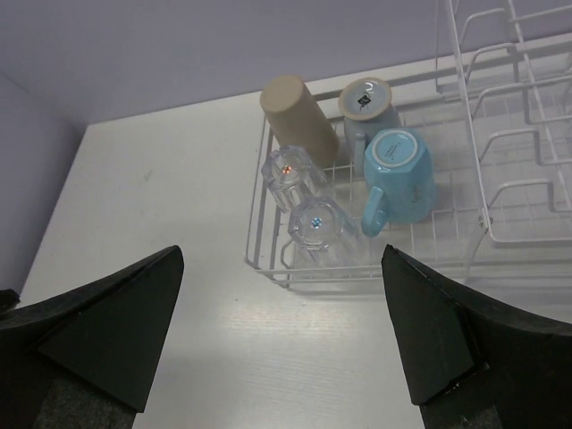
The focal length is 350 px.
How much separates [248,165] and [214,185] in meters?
0.073

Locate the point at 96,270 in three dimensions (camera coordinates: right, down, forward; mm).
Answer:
(-373, 109, 661)

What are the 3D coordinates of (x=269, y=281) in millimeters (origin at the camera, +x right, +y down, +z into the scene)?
(-36, 103, 529)

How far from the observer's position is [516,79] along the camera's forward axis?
0.523 m

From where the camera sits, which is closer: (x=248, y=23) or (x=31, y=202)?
(x=248, y=23)

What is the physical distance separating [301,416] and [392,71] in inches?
21.84

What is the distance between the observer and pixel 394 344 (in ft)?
1.426

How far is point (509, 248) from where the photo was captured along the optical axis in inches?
17.12

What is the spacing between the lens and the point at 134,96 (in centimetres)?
76.2

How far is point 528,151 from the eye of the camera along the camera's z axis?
1.559ft

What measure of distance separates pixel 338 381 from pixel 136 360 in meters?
0.384

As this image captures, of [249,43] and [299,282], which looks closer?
[299,282]

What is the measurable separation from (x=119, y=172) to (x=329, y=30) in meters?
0.518

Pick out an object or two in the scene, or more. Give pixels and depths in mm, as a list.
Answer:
- tan paper cup (298, 119): 438 mm
- light blue handled mug (402, 174): 357 mm
- small light blue cup (368, 112): 426 mm

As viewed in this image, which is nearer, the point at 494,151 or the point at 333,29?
the point at 494,151

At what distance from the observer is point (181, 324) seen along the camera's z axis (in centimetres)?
54.9

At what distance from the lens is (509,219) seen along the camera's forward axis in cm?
44.8

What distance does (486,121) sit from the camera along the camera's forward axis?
0.515m
